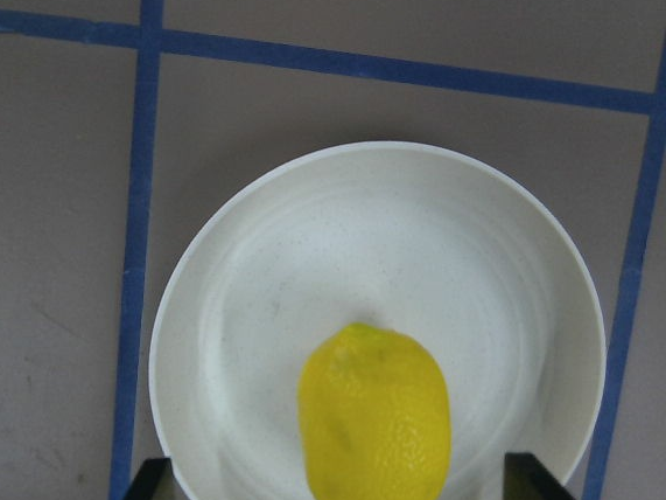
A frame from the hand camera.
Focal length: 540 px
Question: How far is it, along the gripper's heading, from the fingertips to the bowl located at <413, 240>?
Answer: Around 9.6 cm

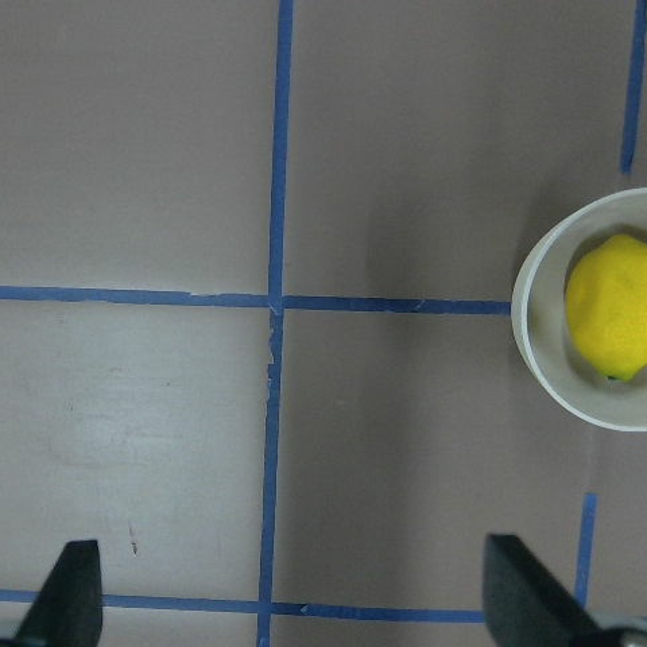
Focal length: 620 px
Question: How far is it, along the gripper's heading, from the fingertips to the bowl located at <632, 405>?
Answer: Around 25.7 cm

